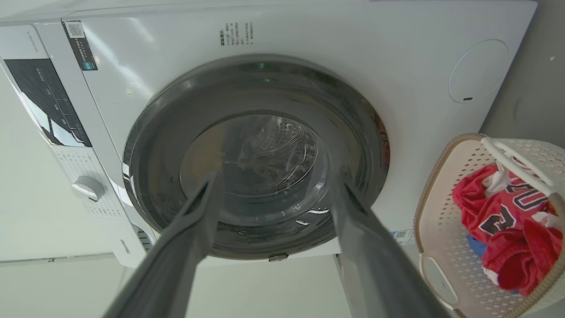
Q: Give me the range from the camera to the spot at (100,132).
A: 17.4 inches
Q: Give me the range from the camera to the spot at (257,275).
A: 57.1 inches
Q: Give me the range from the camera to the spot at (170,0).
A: 15.0 inches
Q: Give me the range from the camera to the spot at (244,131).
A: 20.2 inches
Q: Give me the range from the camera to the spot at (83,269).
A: 53.2 inches
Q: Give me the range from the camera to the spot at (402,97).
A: 18.9 inches
